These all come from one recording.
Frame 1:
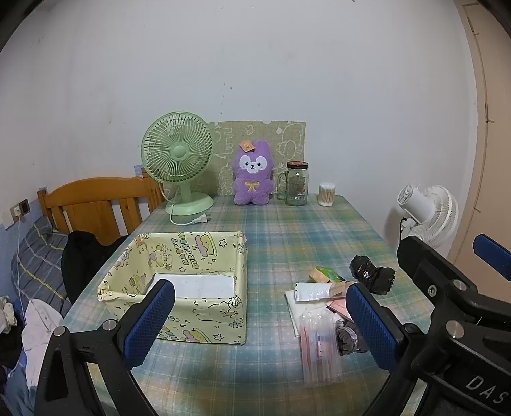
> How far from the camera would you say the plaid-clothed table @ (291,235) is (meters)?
0.521 meters.
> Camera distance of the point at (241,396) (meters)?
0.169 meters.
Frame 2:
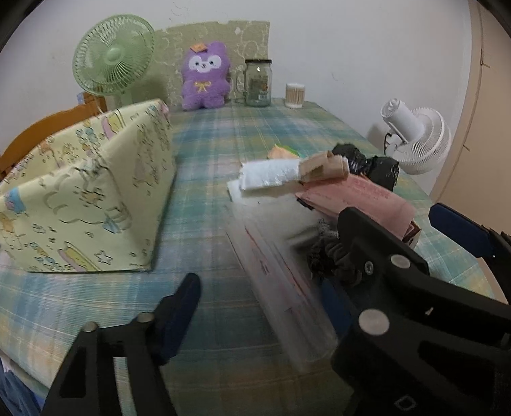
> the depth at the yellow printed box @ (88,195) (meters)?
0.088 meters.
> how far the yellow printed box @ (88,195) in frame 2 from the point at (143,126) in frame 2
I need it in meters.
0.076 meters.
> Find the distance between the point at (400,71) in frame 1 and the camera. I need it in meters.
0.584 meters.
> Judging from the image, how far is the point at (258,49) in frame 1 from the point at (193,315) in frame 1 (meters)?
0.804 meters.
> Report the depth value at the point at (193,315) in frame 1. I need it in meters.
0.212 meters.
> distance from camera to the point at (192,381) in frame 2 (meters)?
0.086 meters.
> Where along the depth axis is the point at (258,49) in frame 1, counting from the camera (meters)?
0.596 meters.
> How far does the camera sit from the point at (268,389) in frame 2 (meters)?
0.084 meters.
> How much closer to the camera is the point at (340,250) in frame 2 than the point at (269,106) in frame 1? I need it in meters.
0.569 meters.
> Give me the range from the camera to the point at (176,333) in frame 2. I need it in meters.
0.071 meters.
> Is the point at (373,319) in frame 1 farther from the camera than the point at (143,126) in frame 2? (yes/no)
No.
